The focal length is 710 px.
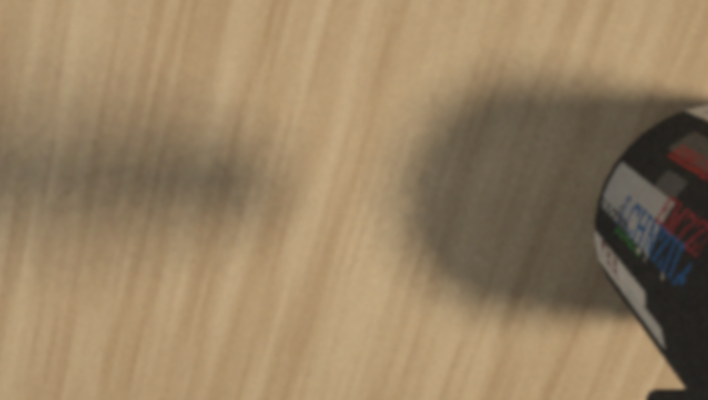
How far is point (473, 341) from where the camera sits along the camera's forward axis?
0.238m

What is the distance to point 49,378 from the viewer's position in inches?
9.94

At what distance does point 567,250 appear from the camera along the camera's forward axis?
0.744 ft

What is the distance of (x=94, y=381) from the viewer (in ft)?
0.825

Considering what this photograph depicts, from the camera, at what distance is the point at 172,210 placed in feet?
0.761

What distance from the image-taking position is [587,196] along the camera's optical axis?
0.726ft

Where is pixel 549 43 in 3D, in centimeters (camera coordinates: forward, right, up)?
(20.9, 5.9, 4.7)

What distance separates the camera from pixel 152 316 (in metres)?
0.243

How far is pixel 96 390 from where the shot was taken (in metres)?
0.252

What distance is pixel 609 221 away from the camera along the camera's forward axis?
8.03 inches
